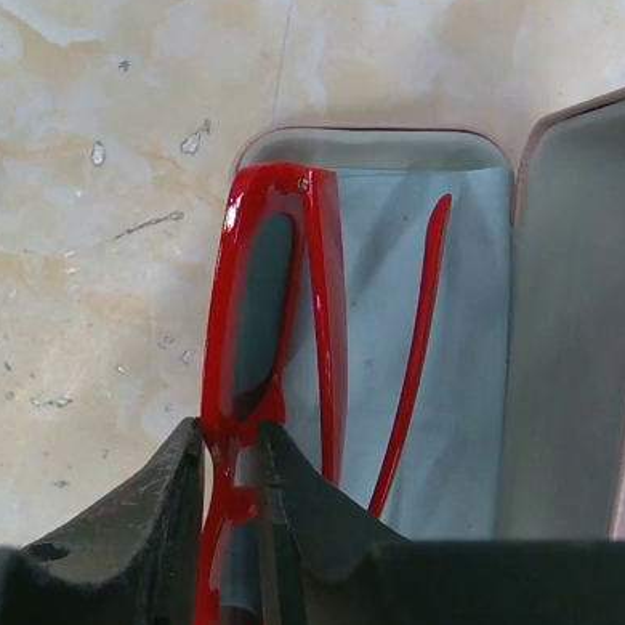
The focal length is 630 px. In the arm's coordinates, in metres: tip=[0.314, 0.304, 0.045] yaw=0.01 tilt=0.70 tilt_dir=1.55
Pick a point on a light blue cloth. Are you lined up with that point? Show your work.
Light blue cloth: at (447, 478)
Where the gripper would land if it went straight down: (231, 428)
Gap right in the image ≈ 0.059 m
Gap up in the image ≈ -0.019 m
Image right, in the arm's axes = (cos(yaw), sin(yaw)) = (cos(0.01), sin(0.01)) = (1.000, 0.010)
Image up, in the arm's axes = (-sin(yaw), cos(yaw)) = (-0.010, 1.000)
Move = gap right · image right + gap up · image up = 0.059 · (1.000, 0.010) + (-0.019) · (-0.010, 1.000) = (0.059, -0.018) m
Target = tip + move = (0.314, 0.304) + (0.059, -0.018) = (0.373, 0.286) m
Distance to move = √(0.059² + (-0.018)²) = 0.062 m
Lined up (within 0.02 m)? 0.062 ≥ 0.02, so no
